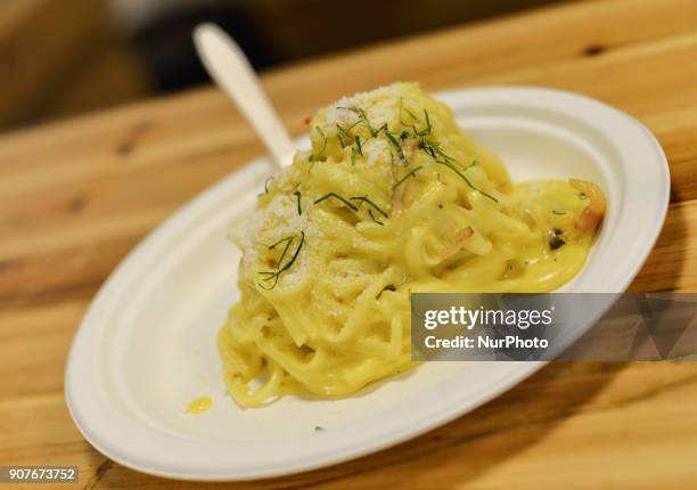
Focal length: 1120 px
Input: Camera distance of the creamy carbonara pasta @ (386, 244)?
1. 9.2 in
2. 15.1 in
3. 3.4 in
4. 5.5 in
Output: 2.
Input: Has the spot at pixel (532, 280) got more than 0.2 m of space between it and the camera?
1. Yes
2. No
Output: 1.
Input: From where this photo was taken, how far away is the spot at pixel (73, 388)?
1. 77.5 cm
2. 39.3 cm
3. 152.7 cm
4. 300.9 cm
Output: 2.
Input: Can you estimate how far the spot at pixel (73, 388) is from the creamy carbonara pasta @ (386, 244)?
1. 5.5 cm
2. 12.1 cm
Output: 2.
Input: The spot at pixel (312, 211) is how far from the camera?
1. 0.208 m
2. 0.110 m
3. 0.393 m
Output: 3.
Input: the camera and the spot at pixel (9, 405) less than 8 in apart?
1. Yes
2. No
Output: 2.
